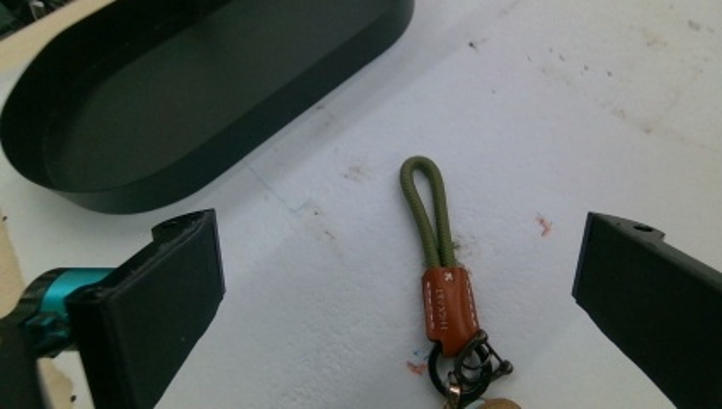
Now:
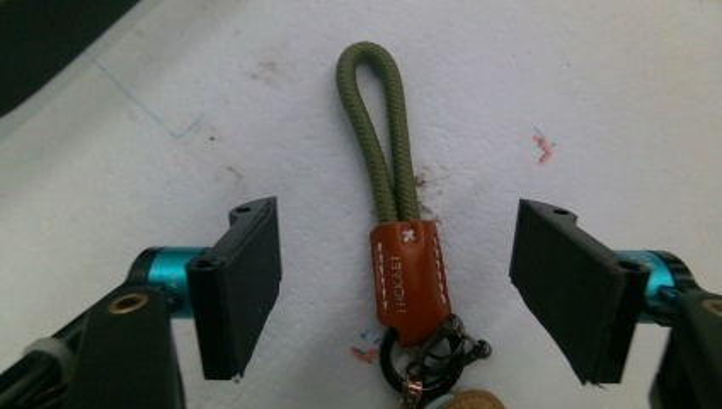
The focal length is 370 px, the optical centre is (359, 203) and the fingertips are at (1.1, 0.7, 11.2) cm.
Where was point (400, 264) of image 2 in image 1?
[443, 294]
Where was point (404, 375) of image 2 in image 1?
[446, 381]
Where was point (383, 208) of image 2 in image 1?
[431, 259]
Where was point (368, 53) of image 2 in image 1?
[420, 162]
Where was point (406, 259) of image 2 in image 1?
[446, 292]
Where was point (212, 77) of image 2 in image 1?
[318, 175]
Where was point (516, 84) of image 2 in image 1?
[521, 183]
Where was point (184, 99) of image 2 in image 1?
[300, 188]
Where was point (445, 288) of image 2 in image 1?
[475, 316]
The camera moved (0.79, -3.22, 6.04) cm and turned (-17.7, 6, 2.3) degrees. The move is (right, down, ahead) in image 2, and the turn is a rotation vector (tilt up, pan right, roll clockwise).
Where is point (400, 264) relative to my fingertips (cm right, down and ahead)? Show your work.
Same point in image 1: (443, 294)
Lens distortion: small
Without the rotation = (443, 294) rotated by (17.7, -6, -2.3) degrees = (402, 175)
Parallax in y = 175 - 264 = -89 px
Pixels from centre = 175 - 203 = -28 px
Depth = (focal length * move down - pixels from centre * move ahead) / parallax = (370 * (-3.22) - (-28) * 6.04) / (-89) = (-1191.4 - (-169.12)) / (-89) = -1022.28 / (-89) = 11.5 cm
Right of the camera = (x - centre x) * depth / focal length = (400 - 359) * 11.5 / 370 = 1.3 cm
Down from the camera = (y - centre y) * depth / focal length = (264 - 203) * 11.5 / 370 = 1.9 cm
From the fingertips = (right, down, depth) - fingertips = (1.3, 1.9, 11.5) - (1.1, 0.7, 11.2) = (0.2, 1.2, 0.3) cm
Between the fingers? maybe
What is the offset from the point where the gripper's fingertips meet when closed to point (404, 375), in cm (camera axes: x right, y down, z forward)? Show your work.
Same point in image 1: (446, 381)
Lens distortion: small
Without the rotation = (446, 381) rotated by (17.7, -6, -2.3) degrees = (404, 251)
Parallax in y = 251 - 375 = -124 px
Pixels from centre = 251 - 203 = 48 px
Depth = (focal length * move down - pixels from centre * move ahead) / parallax = (370 * (-3.22) - 48 * 6.04) / (-124) = (-1191.4 - 289.92) / (-124) = -1481.32 / (-124) = 11.9 cm
Right of the camera = (x - centre x) * depth / focal length = (404 - 359) * 11.9 / 370 = 1.4 cm
Down from the camera = (y - centre y) * depth / focal length = (375 - 203) * 11.9 / 370 = 5.5 cm
From the fingertips = (right, down, depth) - fingertips = (1.4, 5.5, 11.9) - (1.1, 0.7, 11.2) = (0.3, 4.8, 0.7) cm
Between the fingers? no
